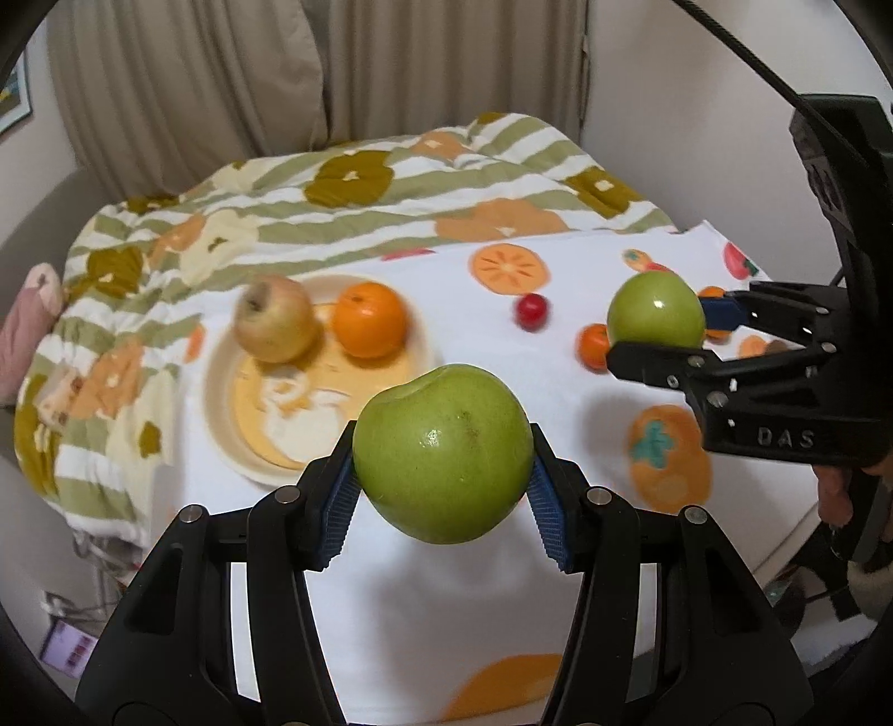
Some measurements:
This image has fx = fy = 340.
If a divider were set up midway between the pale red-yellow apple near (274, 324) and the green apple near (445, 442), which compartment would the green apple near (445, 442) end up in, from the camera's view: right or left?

Right

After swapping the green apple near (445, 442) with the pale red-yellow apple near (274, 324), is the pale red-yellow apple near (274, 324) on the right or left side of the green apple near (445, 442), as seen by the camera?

Right

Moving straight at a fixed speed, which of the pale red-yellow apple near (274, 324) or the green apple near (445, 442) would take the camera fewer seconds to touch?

The green apple

